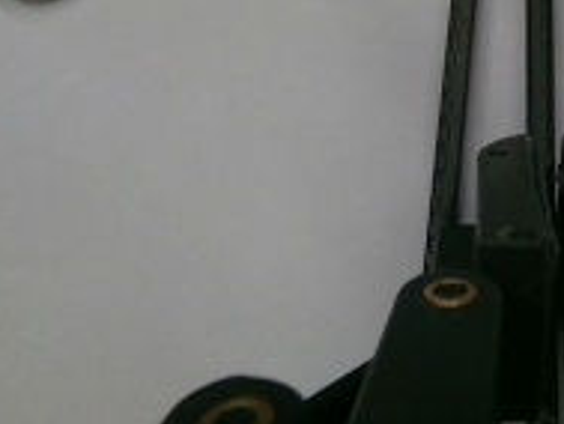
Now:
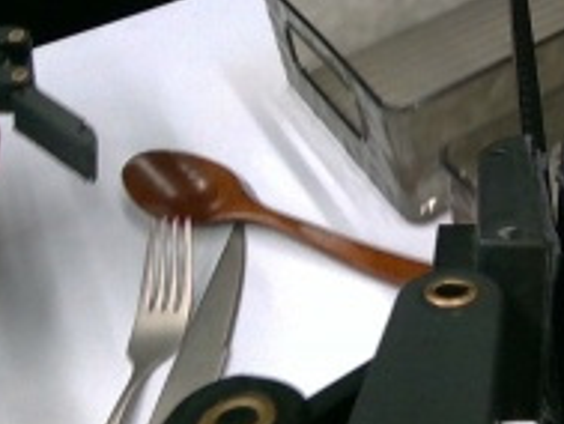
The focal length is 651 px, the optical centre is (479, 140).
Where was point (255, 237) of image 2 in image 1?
out of view
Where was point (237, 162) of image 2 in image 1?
out of view
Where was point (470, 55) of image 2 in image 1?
out of view
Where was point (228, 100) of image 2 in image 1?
out of view
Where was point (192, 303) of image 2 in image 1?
out of view
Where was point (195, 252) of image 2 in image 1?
out of view
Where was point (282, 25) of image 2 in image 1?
out of view
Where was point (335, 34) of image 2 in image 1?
out of view
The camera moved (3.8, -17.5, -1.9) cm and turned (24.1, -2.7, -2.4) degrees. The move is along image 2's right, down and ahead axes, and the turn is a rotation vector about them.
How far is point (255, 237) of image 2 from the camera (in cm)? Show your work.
Same point in image 1: out of view, so can't triangulate
Depth ≈ 31.7 cm
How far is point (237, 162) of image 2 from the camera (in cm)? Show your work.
Same point in image 1: out of view, so can't triangulate
Depth ≈ 35.6 cm
